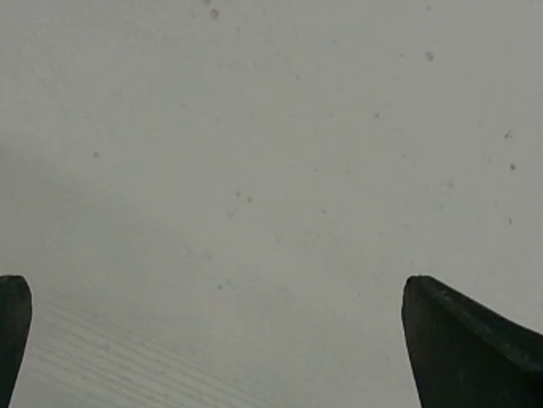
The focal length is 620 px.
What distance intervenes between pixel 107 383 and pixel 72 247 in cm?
7.2

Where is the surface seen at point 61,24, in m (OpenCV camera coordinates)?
(-0.122, -0.104, 0.356)

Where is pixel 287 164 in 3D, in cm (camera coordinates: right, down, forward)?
(1.0, -2.5, 39.9)

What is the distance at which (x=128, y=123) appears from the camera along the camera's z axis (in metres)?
0.356

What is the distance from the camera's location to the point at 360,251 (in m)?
0.405

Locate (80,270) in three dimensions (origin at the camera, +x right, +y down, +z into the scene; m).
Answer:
(-0.099, 0.034, 0.317)

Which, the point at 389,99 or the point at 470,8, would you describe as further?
the point at 470,8

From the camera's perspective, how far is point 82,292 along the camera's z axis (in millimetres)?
314

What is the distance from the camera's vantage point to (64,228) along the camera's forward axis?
32.0cm

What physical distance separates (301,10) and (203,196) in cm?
16.9

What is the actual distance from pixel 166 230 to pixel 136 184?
0.102ft

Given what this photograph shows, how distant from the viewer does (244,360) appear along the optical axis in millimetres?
345

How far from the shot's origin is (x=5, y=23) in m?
0.340

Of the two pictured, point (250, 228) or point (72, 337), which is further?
point (250, 228)

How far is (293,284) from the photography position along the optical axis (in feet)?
1.230

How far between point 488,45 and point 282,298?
0.306m

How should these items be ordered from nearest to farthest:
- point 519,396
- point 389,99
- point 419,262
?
point 519,396
point 419,262
point 389,99

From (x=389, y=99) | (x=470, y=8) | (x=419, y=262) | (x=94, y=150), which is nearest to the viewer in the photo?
(x=94, y=150)

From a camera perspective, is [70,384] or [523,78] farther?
[523,78]

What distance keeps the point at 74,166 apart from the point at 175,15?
0.127 m

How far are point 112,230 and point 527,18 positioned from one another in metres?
0.437

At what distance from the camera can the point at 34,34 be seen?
1.135 ft

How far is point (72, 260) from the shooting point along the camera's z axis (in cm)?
31.7
